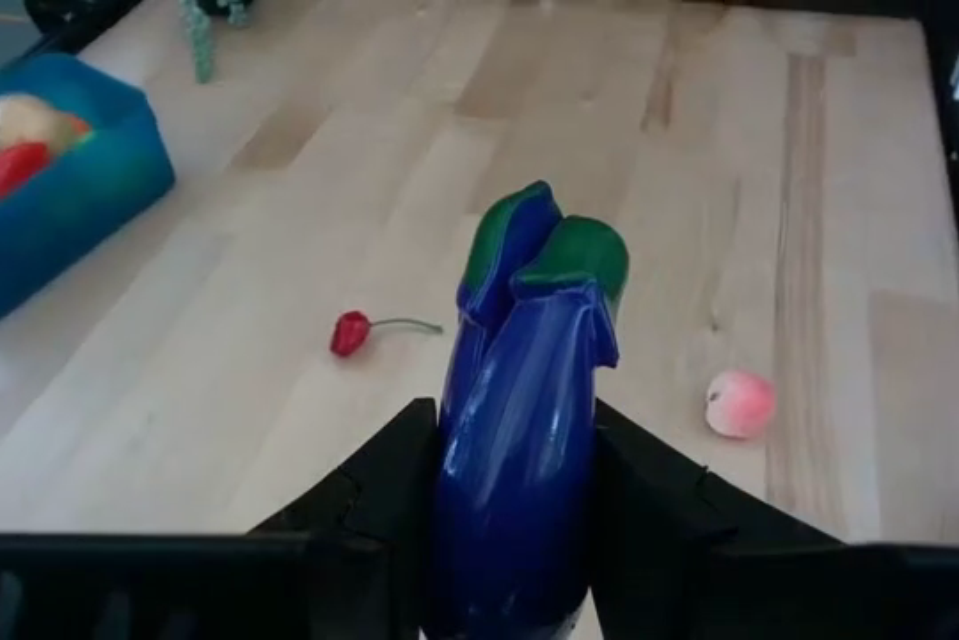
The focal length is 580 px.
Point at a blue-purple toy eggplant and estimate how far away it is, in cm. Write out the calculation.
Pixel: (510, 491)
Edge pixels: (455, 421), (593, 440)
Span in pixels = sqrt((593 - 455)^2 + (440 - 421)^2) = 139 px
Physical span: about 2.0 cm
Depth = focal length * physical span / span in pixels = 580 * 2.0 / 139 = 8.3 cm
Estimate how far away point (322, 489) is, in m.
0.070
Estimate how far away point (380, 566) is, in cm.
5.8
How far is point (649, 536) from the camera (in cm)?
6.5
